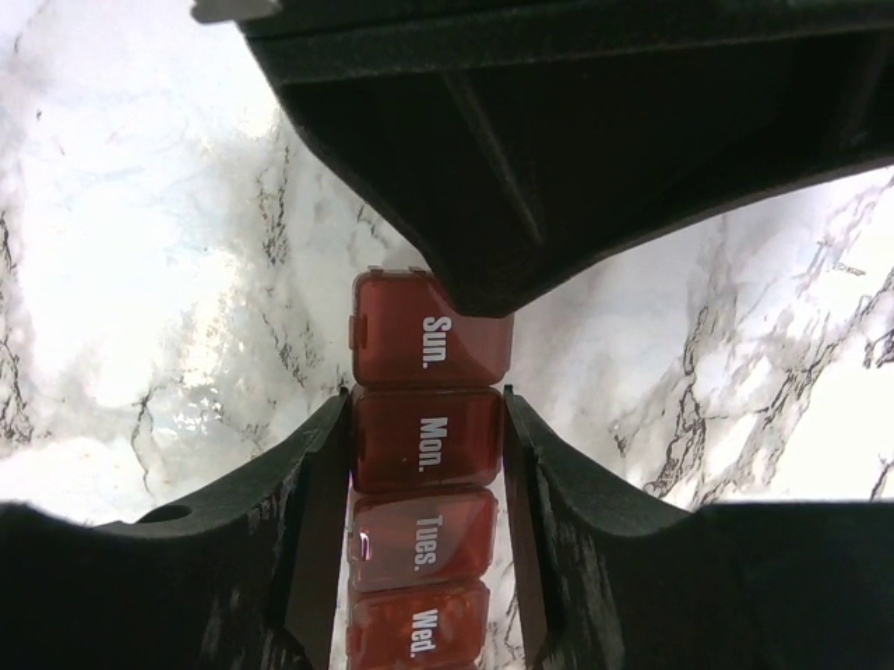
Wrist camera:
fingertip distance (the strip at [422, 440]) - 1.3 centimeters
